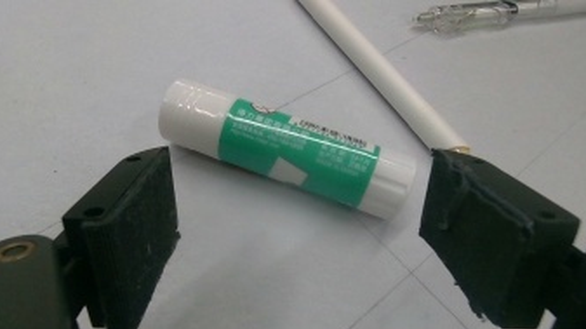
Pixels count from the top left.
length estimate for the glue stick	4 inches
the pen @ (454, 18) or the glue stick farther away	the pen
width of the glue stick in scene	1 inch
